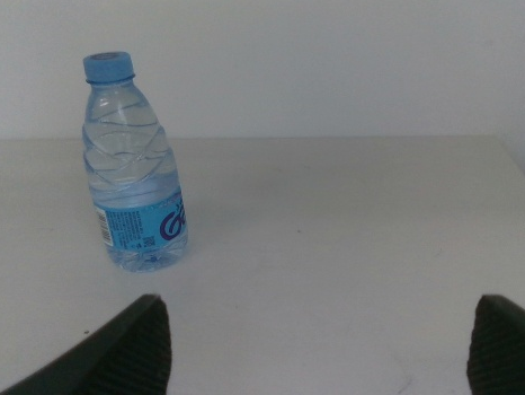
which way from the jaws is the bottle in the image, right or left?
Left.
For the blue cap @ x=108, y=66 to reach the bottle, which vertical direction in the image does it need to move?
Down.
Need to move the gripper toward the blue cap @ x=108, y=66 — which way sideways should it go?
Left.
